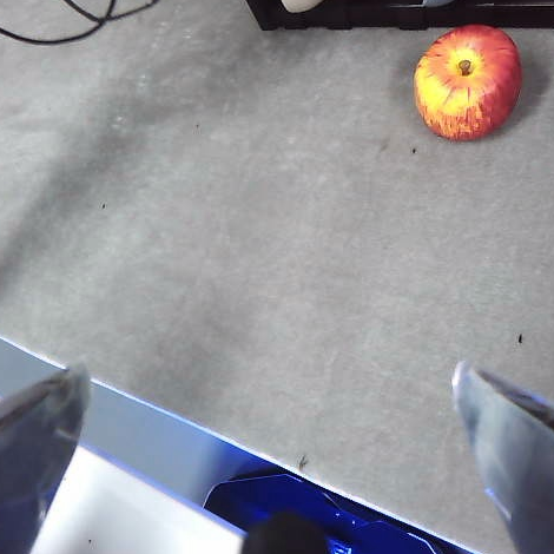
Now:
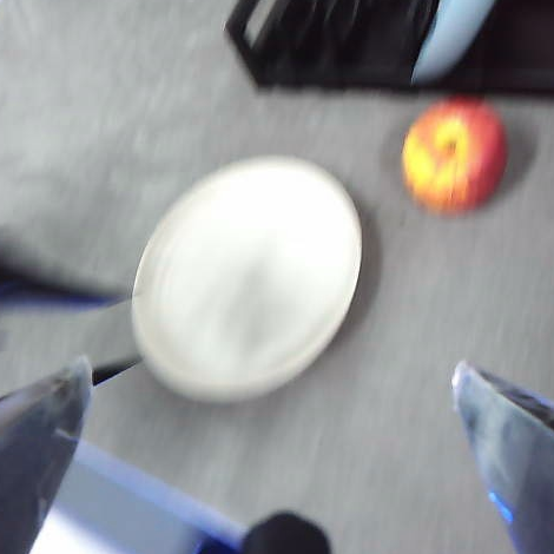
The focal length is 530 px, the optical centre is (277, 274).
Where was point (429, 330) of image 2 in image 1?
[441, 258]
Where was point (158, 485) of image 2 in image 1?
[173, 415]
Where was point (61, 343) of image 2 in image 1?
[72, 286]
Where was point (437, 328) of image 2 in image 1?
[449, 255]
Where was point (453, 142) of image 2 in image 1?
[467, 62]
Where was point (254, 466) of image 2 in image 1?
[267, 394]
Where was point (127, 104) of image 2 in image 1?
[129, 48]
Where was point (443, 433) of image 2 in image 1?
[455, 355]
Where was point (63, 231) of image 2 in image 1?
[68, 177]
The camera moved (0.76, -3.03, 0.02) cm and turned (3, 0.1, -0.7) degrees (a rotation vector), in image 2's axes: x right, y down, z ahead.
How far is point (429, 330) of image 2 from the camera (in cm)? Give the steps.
Match in image 1: (441, 258)
Lens distortion: small
With the camera's turn undone = (441, 258) rotated by (-3, -0.1, 0.7) degrees = (440, 288)
Parallax in y = 288 - 330 = -42 px
Pixels from centre = 288 - 274 = 14 px
Depth = (focal length * move down - pixels from centre * move ahead) / parallax = (530 * (-3.03) - 14 * 0.02) / (-42) = (-1605.9 - 0.28) / (-42) = -1606.18 / (-42) = 38.2 cm
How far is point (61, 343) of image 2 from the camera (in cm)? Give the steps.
Match in image 1: (72, 286)
Lens distortion: small
With the camera's turn undone = (72, 286) rotated by (-3, -0.1, 0.7) degrees = (70, 311)
Parallax in y = 311 - 343 = -32 px
Pixels from centre = 311 - 274 = 37 px
Depth = (focal length * move down - pixels from centre * move ahead) / parallax = (530 * (-3.03) - 37 * 0.02) / (-32) = (-1605.9 - 0.74) / (-32) = -1606.64 / (-32) = 50.2 cm
